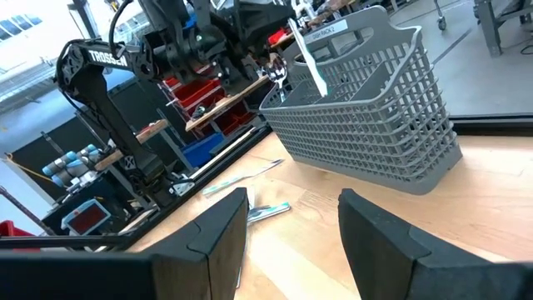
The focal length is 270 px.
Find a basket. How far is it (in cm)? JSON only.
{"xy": [371, 132], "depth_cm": 30.4}
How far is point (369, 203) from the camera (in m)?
0.09
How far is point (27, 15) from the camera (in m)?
3.21
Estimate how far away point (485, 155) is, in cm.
30.3
